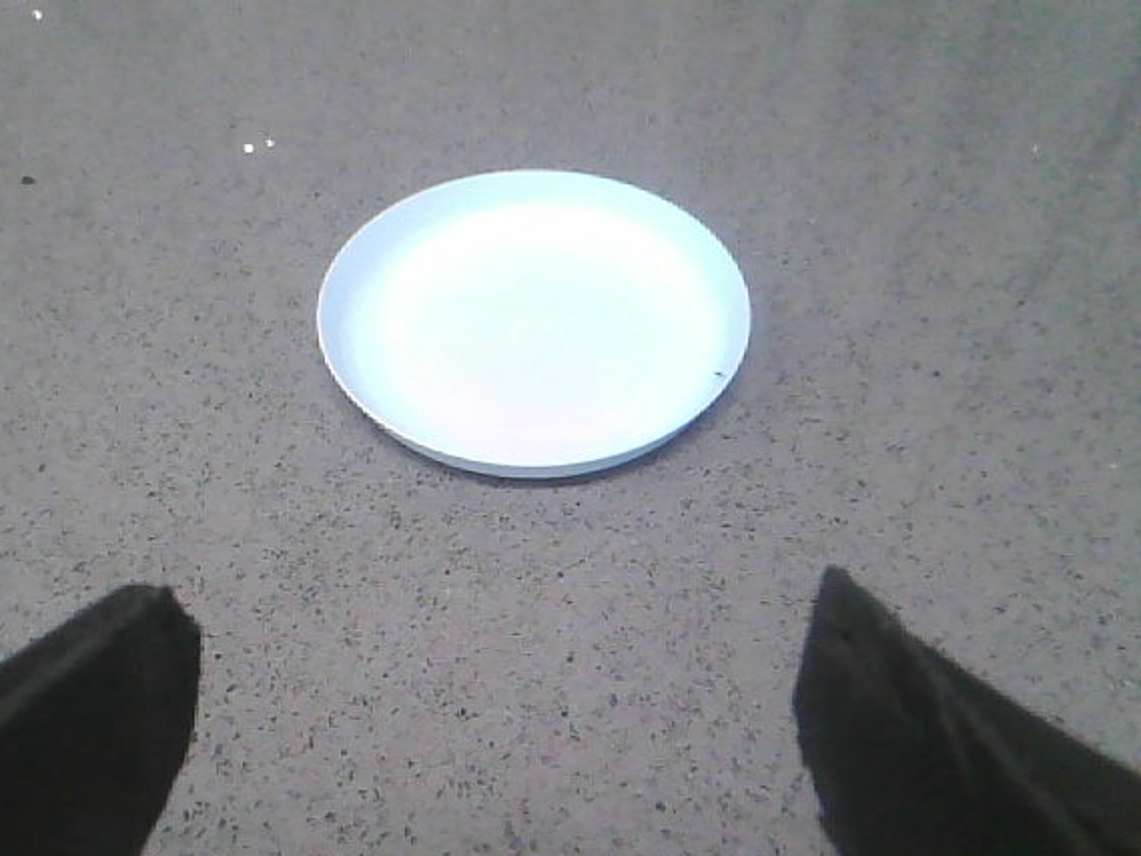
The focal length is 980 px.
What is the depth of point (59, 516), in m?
0.381
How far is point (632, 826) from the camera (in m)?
0.300
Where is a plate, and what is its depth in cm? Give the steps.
Position in the image: (528, 321)
Edges: (319, 324), (748, 324)
Size in the image = 748 − 319 = 429 px
True size ≈ 18.1 cm
Distance = focal length × true size / size in the image = 980 × 18.1 / 429 = 41.3 cm
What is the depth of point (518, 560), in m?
0.362
